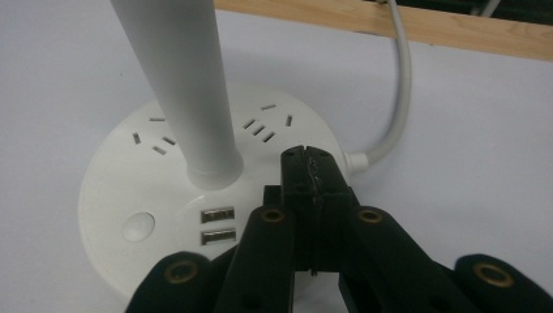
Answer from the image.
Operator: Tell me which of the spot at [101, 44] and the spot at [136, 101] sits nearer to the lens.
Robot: the spot at [136, 101]
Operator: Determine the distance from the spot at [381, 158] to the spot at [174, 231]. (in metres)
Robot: 0.108 m
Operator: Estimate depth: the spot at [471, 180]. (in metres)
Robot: 0.156 m
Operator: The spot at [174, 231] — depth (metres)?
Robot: 0.108 m
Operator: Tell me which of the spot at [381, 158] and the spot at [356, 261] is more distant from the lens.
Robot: the spot at [381, 158]
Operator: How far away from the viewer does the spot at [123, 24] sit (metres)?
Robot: 0.065 m
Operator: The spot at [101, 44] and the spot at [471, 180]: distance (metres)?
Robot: 0.278 m
